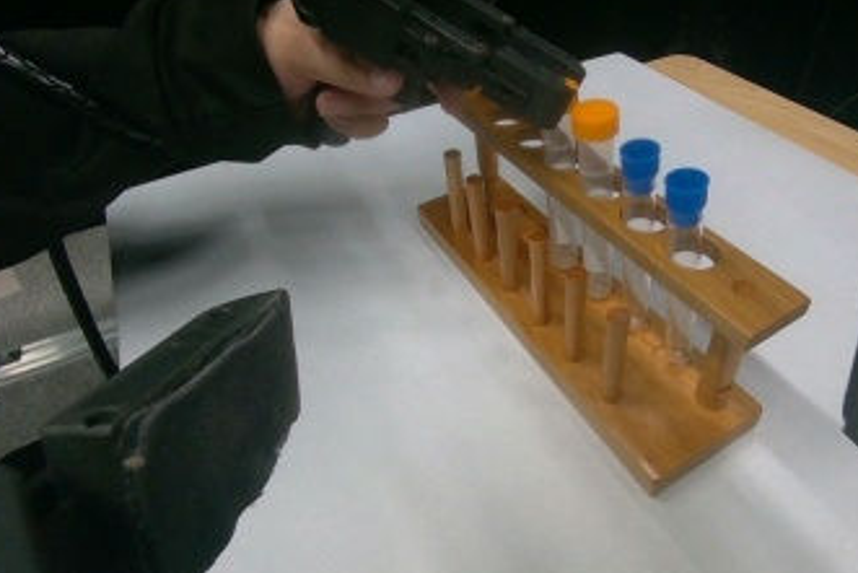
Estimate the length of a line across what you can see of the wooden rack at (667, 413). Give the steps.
True size ≈ 21.0 cm
Edges: (445, 197), (758, 415)
Size in pixels = √((758 - 445)² + (415 - 197)²) = 381 px
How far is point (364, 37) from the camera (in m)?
0.239
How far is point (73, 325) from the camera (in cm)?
126.0
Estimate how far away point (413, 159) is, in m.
0.466
